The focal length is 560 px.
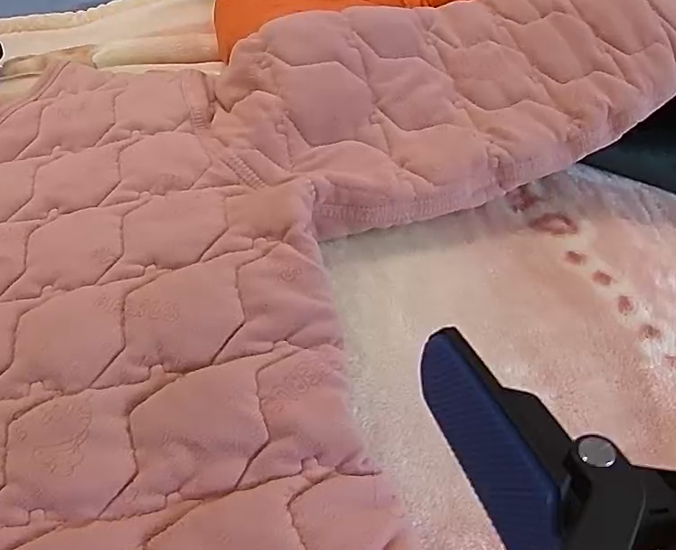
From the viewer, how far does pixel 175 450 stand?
0.587 ft

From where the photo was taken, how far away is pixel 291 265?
0.751 ft

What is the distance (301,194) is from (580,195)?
0.704 ft

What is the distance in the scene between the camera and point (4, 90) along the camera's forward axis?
1.201ft

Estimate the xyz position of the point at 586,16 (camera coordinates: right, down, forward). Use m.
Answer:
(0.182, -0.162, 0.328)

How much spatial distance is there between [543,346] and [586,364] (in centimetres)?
2.6

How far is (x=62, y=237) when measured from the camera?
24.5 centimetres

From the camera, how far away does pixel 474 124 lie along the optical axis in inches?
11.94

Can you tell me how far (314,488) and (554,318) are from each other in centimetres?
16.6

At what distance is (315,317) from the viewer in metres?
0.220

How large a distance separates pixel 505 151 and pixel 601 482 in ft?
0.836

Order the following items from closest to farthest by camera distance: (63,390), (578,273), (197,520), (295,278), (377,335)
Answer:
(197,520), (63,390), (295,278), (377,335), (578,273)

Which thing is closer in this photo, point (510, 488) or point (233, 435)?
point (510, 488)

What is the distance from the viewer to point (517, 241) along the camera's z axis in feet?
1.056

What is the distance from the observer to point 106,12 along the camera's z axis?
625 millimetres

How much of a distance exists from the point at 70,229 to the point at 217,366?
113 mm

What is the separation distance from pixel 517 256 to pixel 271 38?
0.193 m

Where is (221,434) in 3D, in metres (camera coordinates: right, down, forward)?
(-0.037, 0.056, 0.184)

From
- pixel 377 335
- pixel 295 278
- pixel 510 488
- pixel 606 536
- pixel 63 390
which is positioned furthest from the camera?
pixel 377 335

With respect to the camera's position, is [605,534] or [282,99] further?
[282,99]

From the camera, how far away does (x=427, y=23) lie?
1.071 ft

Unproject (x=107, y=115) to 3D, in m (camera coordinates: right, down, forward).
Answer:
(-0.140, -0.097, 0.311)

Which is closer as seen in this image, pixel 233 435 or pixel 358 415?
pixel 233 435
